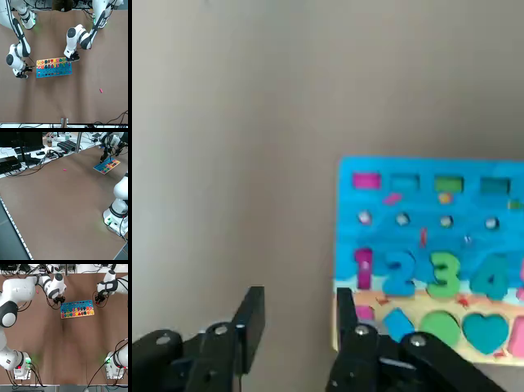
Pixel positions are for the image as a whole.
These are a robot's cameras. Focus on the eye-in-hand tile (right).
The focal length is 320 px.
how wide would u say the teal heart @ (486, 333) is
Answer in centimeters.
Around 3.7 cm across.
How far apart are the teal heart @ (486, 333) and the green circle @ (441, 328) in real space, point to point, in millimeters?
roughly 39 mm
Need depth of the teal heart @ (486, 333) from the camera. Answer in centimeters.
27.5 cm from the camera.
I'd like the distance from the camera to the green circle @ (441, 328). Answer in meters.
0.279 m from the camera.
